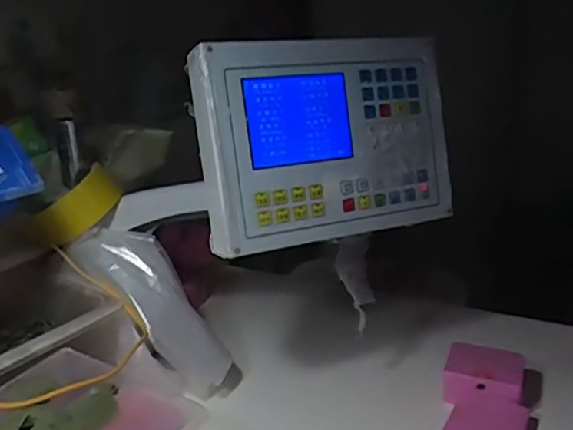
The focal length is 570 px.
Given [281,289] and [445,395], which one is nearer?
[445,395]

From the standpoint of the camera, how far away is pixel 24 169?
52.1 cm

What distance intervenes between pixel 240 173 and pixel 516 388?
0.362m

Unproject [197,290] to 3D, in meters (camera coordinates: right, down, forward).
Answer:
(-0.137, 0.117, 0.881)

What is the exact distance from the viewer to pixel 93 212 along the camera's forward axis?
2.061ft

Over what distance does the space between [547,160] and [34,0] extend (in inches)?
35.95

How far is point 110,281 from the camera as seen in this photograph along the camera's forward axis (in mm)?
626

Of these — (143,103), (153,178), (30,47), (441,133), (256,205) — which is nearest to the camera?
(256,205)

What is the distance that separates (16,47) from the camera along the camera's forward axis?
107.0cm

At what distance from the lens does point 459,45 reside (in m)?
0.498

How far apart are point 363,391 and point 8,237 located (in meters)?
0.432

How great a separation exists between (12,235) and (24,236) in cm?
1.2

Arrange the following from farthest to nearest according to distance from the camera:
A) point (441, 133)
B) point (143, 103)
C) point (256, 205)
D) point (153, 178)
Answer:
1. point (143, 103)
2. point (153, 178)
3. point (441, 133)
4. point (256, 205)

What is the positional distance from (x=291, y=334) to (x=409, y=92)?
1.084ft

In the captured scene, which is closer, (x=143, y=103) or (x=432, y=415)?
(x=432, y=415)

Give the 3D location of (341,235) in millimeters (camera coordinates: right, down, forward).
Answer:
(52, 19, 541)

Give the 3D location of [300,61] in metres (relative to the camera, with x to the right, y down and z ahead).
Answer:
(0.014, -0.147, 0.543)

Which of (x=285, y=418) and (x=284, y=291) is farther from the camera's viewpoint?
(x=284, y=291)

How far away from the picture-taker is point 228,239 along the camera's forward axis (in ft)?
1.648

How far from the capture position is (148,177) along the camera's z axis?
74.8cm

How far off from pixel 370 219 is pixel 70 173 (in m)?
0.352

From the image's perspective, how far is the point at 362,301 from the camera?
596mm

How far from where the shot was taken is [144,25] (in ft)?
3.836
